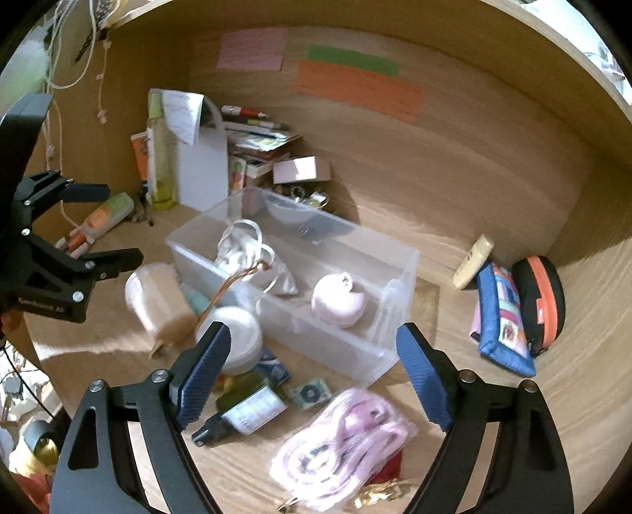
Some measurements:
Prompt: Can you estimate how far the point at <346, 138> is from the point at <259, 135>? Use meters.
Response: Approximately 0.135 meters.

Prompt: Can you estimate how far the point at <345, 337> is from the point at <510, 186>? Use meters.
Response: Approximately 0.342 meters.

Prompt: Can you estimate how far the point at <312, 163> is from the point at <375, 168>? Use meters.
Response: Approximately 0.106 meters.

Prompt: From where this photo was taken, how far away is the point at <333, 389>? Use meters.
Response: It's about 0.219 meters away.

Prompt: What's the camera's distance to the point at <346, 138>? Use meters.
Response: Approximately 0.350 meters.

